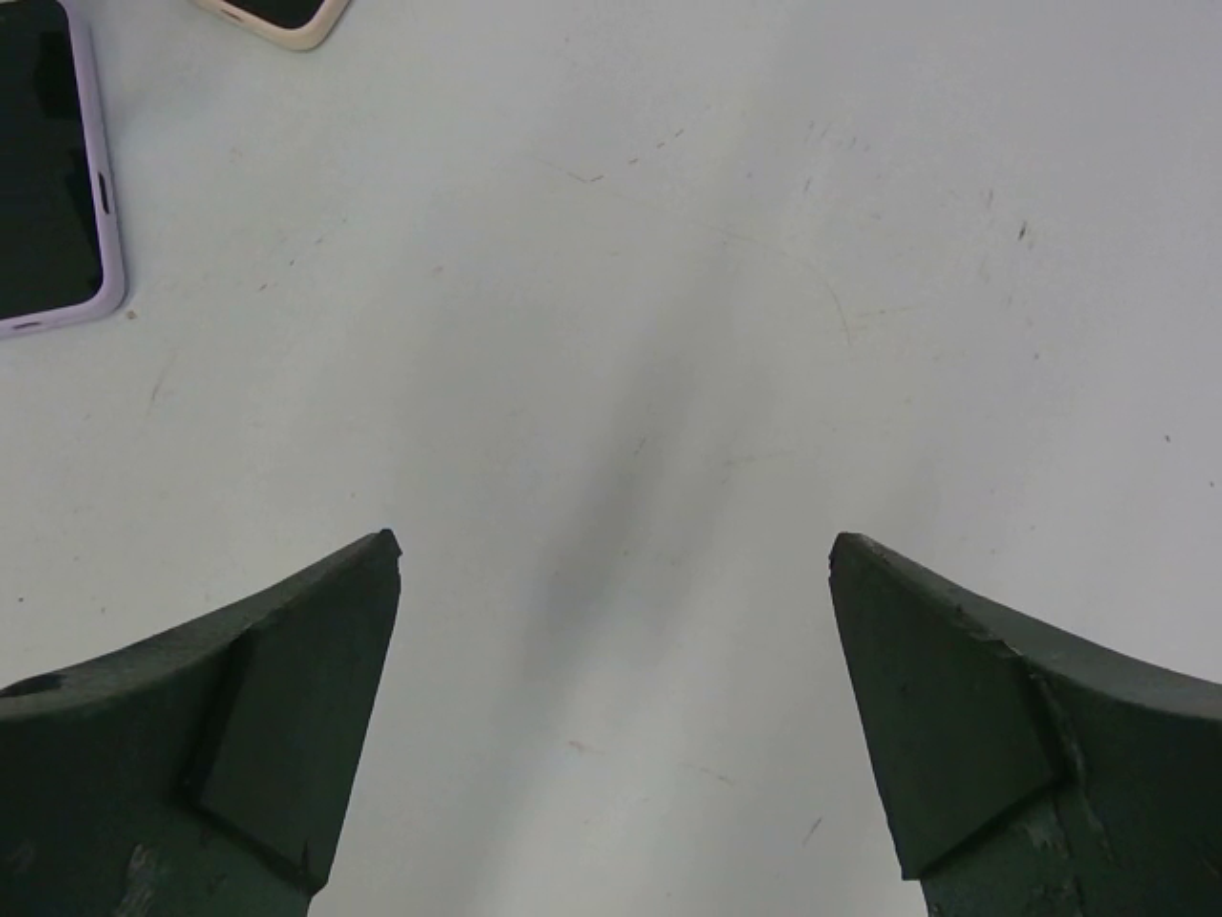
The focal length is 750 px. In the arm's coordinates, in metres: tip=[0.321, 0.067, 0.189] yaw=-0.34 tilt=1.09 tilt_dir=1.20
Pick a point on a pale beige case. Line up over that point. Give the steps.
Pale beige case: pixel (298, 39)
Spot straight below the gripper: (590, 584)
Offset right in the picture ≈ -0.134 m
Offset up in the picture ≈ 0.242 m
Picture right, in the arm's axes = (cos(yaw), sin(yaw)) = (cos(-0.34), sin(-0.34)) = (0.943, -0.333)
Picture up, in the arm's axes = (-sin(yaw), cos(yaw)) = (0.333, 0.943)
Move = offset right × picture right + offset up × picture up = -0.134 × (0.943, -0.333) + 0.242 × (0.333, 0.943) = (-0.046, 0.273) m
Goal = tip + move = (0.321, 0.067) + (-0.046, 0.273) = (0.275, 0.340) m
Distance to move = √((-0.046)² + 0.273²) = 0.277 m
Lined up already (within 0.02 m)? 0.277 ≥ 0.02, so no
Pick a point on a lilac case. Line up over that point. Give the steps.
Lilac case: pixel (111, 291)
Spot straight below the gripper: (590, 584)
Offset right in the picture ≈ -0.206 m
Offset up in the picture ≈ 0.122 m
Picture right, in the arm's axes = (cos(yaw), sin(yaw)) = (cos(-0.34), sin(-0.34)) = (0.943, -0.333)
Picture up, in the arm's axes = (-sin(yaw), cos(yaw)) = (0.333, 0.943)
Move = offset right × picture right + offset up × picture up = -0.206 × (0.943, -0.333) + 0.122 × (0.333, 0.943) = (-0.154, 0.184) m
Goal = tip + move = (0.321, 0.067) + (-0.154, 0.184) = (0.167, 0.251) m
Distance to move = √((-0.154)² + 0.184²) = 0.240 m
Lined up already (within 0.02 m)? 0.240 ≥ 0.02, so no
